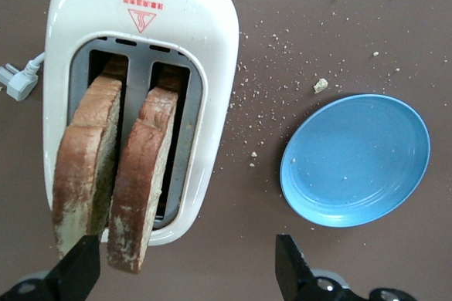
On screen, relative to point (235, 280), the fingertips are higher.
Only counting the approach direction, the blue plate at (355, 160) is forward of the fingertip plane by 0.244 m.
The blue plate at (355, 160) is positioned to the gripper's right.
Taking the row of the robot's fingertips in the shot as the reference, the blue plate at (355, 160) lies above it.
